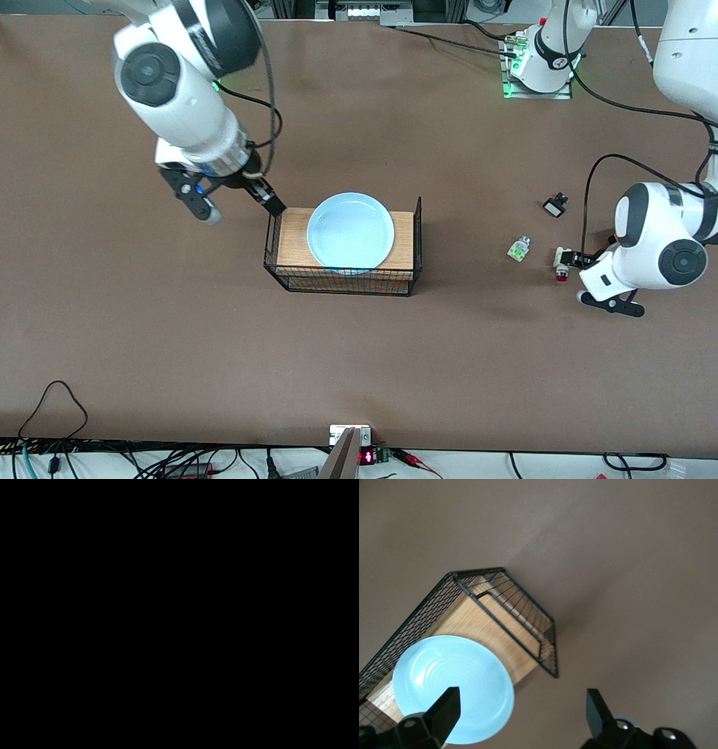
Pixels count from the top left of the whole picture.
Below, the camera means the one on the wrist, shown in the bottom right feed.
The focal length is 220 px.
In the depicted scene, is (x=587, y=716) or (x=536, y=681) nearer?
(x=587, y=716)

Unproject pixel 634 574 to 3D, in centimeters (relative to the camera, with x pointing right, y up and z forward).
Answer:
(19.4, 8.3, 44.5)

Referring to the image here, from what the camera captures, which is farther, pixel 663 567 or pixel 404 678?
pixel 663 567

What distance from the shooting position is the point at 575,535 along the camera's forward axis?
17.07 inches

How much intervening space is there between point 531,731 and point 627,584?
42.1 cm

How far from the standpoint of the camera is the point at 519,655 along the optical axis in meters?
0.32

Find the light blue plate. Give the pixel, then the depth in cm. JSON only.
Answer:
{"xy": [474, 676], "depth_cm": 31.9}

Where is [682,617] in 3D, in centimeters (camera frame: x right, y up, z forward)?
(30.5, -0.5, 46.1)

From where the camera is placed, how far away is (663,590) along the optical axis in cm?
45.0

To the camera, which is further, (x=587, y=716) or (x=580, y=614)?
(x=580, y=614)

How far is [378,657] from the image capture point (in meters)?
0.27

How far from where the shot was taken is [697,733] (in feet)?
1.72

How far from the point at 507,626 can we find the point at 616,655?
0.962ft

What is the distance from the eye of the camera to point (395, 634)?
249mm

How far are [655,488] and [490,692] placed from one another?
465 mm

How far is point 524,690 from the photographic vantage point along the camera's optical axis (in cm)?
51.9

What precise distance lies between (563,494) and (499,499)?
124 millimetres

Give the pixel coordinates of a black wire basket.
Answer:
[510,600]

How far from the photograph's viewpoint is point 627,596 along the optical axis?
0.46m
